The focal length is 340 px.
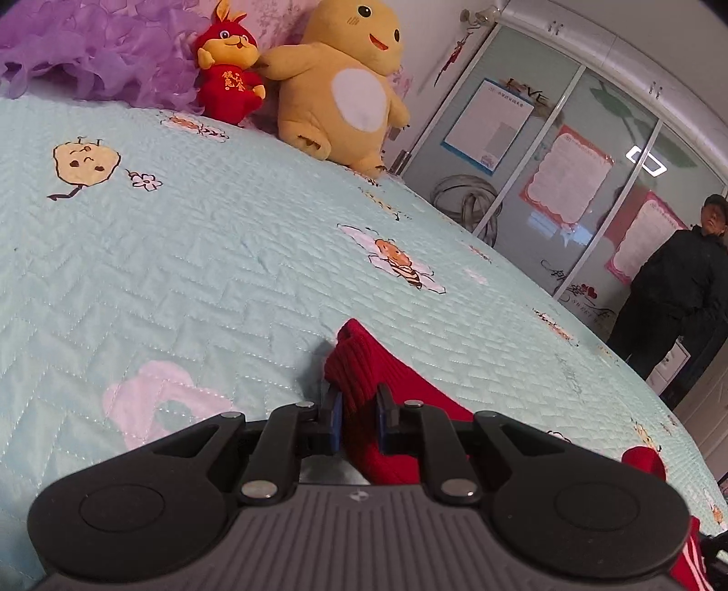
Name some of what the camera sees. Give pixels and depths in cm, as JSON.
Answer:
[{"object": "red garment", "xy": [364, 386], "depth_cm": 13.6}]

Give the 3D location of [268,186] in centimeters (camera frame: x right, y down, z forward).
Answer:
(-10.8, -14.6, 37.9)

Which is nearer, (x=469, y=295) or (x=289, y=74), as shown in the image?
(x=469, y=295)

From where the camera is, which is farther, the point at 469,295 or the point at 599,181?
the point at 599,181

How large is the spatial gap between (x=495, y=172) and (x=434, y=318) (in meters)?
2.06

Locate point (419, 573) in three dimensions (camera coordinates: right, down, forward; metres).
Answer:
(0.010, 0.043, 0.042)

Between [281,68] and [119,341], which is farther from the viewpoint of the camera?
[281,68]

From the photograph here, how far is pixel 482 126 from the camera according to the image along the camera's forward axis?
193.2 centimetres

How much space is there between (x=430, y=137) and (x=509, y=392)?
89.49 inches

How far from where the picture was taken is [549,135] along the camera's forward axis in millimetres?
1742

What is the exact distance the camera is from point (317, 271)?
10.26 inches

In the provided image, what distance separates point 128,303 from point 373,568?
5.84 inches

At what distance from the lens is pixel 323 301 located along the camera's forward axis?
0.23 metres

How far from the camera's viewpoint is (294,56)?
27.76 inches

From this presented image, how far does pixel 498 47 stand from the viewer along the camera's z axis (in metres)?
1.72

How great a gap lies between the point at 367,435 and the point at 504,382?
8.14 inches

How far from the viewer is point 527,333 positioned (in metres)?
0.47

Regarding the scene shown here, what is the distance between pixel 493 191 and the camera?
200.8 cm
